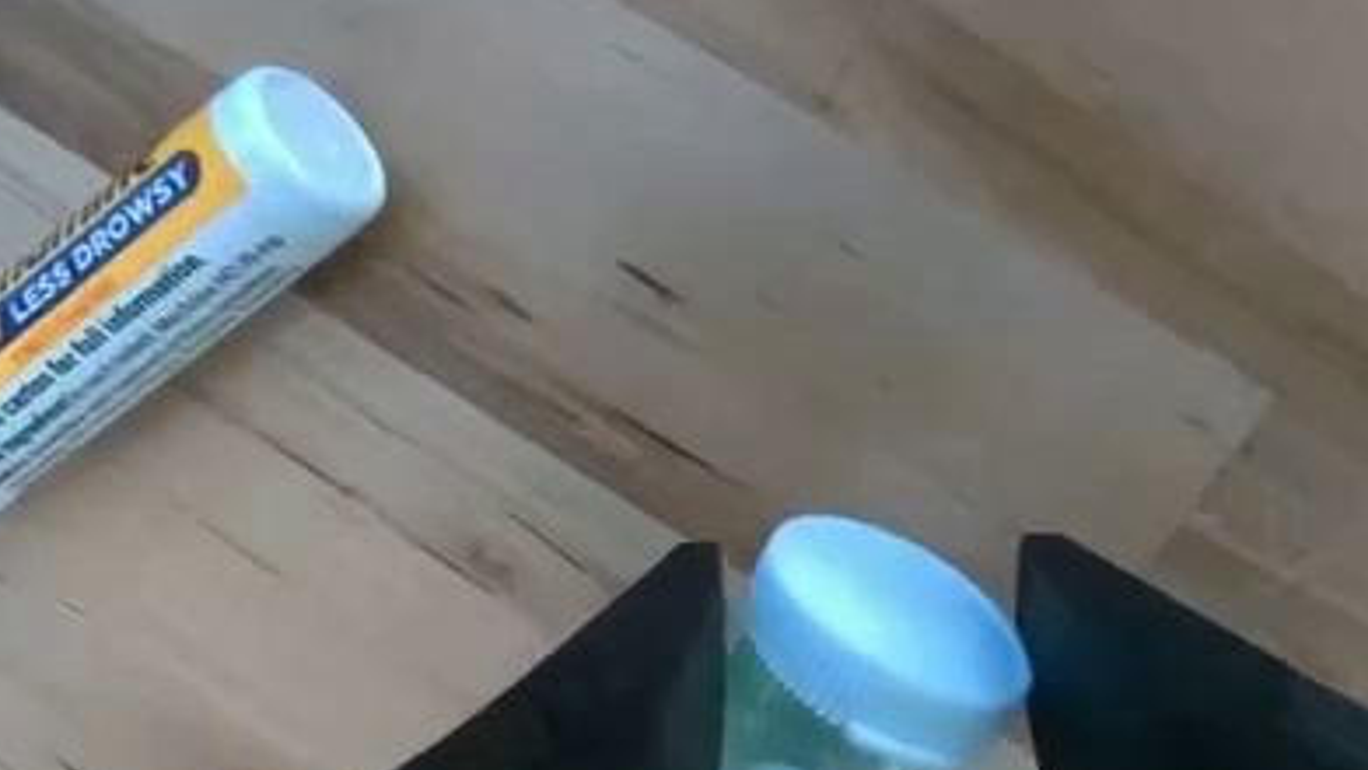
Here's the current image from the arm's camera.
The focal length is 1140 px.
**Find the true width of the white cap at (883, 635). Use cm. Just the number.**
1.8

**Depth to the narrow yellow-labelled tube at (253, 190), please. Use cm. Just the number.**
10.4

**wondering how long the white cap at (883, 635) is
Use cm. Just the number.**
2.5

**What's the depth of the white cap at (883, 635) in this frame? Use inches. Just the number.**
3.8

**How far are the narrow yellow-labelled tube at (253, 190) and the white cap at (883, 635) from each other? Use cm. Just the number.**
7.0

